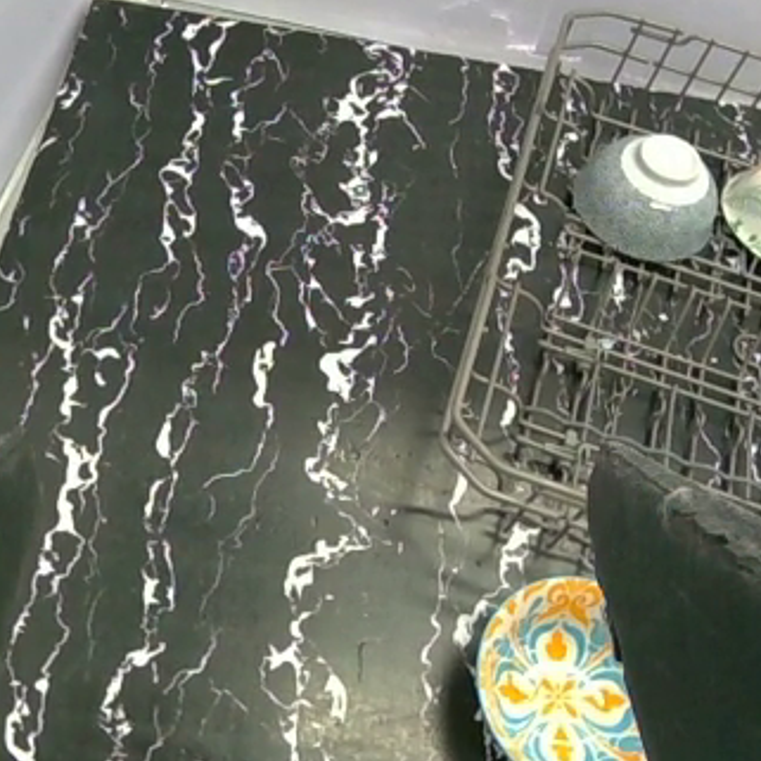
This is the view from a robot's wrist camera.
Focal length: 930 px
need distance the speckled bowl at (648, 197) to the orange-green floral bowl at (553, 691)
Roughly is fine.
I'd say 369 millimetres.
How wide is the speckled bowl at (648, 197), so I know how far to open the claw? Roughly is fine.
The speckled bowl at (648, 197): about 108 millimetres.
